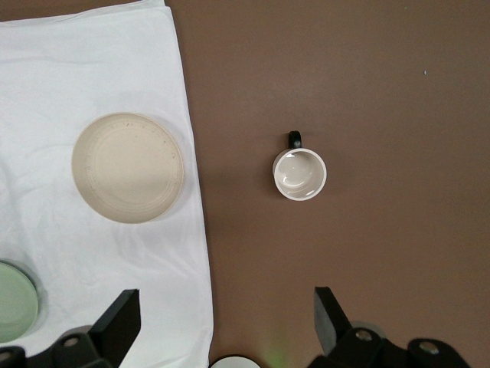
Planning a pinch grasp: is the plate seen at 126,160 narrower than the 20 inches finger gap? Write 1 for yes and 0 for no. 1
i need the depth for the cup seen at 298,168 From where the picture was taken, the cup seen at 298,168 is about 24.2 inches away.
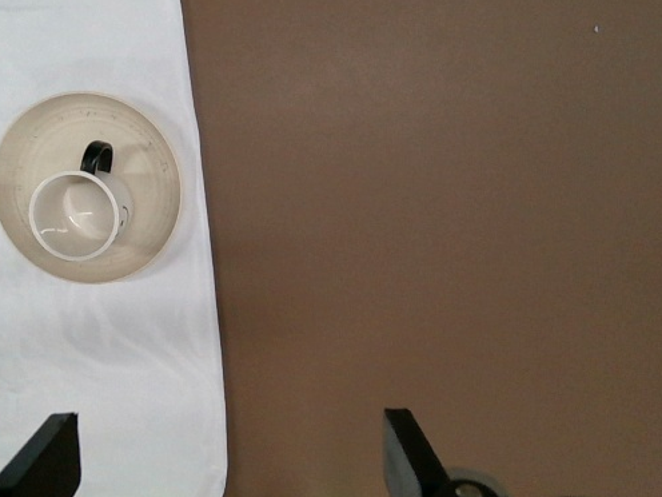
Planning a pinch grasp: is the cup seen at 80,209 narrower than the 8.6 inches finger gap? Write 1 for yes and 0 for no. 1
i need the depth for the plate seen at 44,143 From where the picture was taken, the plate seen at 44,143 is about 24.2 inches away.
